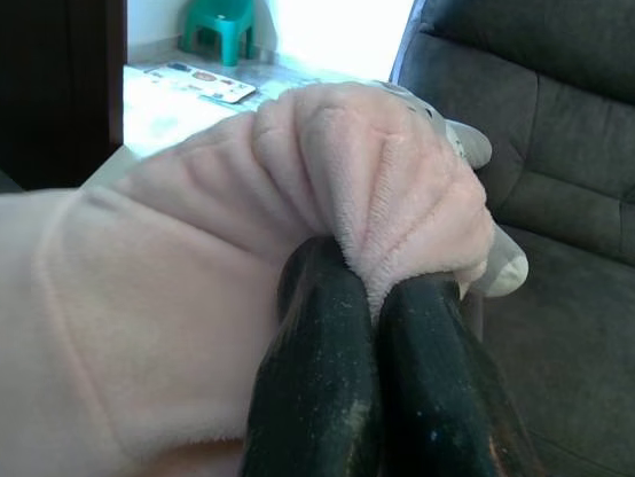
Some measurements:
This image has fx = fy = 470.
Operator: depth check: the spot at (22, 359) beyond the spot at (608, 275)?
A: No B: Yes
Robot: A
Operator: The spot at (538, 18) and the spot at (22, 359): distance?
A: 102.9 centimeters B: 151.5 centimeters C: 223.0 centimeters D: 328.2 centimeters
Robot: A
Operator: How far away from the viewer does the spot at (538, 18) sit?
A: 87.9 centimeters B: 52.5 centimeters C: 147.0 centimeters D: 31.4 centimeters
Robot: A
